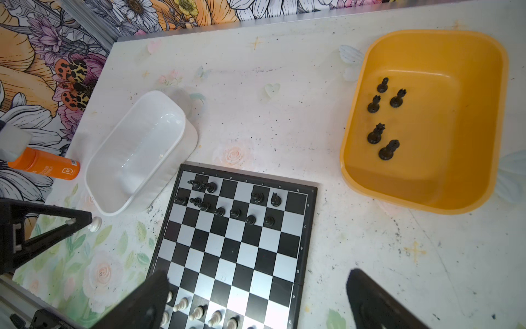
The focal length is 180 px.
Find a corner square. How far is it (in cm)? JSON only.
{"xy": [296, 200], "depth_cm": 30.8}
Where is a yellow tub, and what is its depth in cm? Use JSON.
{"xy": [448, 66], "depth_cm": 29.1}
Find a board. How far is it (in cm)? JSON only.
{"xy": [234, 265], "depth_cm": 30.9}
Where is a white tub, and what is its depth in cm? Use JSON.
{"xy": [134, 163], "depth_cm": 45.0}
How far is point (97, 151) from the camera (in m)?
0.41
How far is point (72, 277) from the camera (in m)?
0.42
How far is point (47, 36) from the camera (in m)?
0.53
